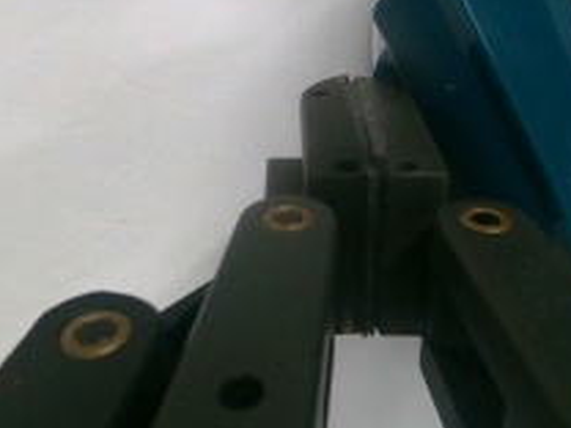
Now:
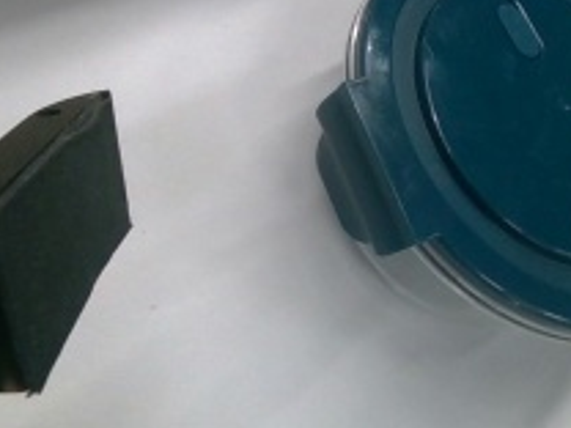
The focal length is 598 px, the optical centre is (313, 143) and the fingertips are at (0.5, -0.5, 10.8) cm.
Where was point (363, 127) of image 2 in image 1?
[481, 42]
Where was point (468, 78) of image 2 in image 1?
out of view
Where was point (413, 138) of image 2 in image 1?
out of view
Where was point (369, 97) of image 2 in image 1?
out of view
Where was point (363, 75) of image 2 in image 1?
out of view
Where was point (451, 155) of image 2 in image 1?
out of view
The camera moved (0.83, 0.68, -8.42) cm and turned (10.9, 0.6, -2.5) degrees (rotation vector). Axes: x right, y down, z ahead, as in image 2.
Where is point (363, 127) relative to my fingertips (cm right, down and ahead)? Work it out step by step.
In image 1: (481, 42)
Lens distortion: small
Corrected for the turn = (481, 42) rotated by (-10.9, -0.6, 2.5) degrees = (474, 164)
Parallax in x = 474 - 363 = 111 px
Pixels from centre = 474 - 313 = 161 px
Depth = (focal length * move right - pixels from centre * move ahead) / parallax = (598 * 0.83 - 161 * (-8.42)) / 111 = (496.34 - (-1355.62)) / 111 = 1851.96 / 111 = 16.7 cm
Right of the camera = (x - centre x) * depth / focal length = (363 - 313) * 16.7 / 598 = 1.4 cm
Down from the camera = (y - centre y) * depth / focal length = (127 - 143) * 16.7 / 598 = -0.4 cm
Offset = (right, down, depth) - fingertips = (1.4, -0.4, 16.7) - (0.5, -0.5, 10.8) = (0.9, 0.1, 5.9) cm
If I closed now, would that point be between the fingertips? no
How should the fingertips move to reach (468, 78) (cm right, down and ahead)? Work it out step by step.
In image 1: out of view, so can't triangulate
Depth by eye ≈ 18.9 cm
Right of the camera = (x - centre x) * depth / focal length = (468 - 313) * 18.9 / 598 = 4.9 cm
Down from the camera = (y - centre y) * depth / focal length = (78 - 143) * 18.9 / 598 = -2.1 cm
Offset = (right, down, depth) - fingertips = (4.9, -2.1, 18.9) - (0.5, -0.5, 10.8) = (4.4, -1.6, 8.1) cm
If I closed now, would that point be between the fingertips? no
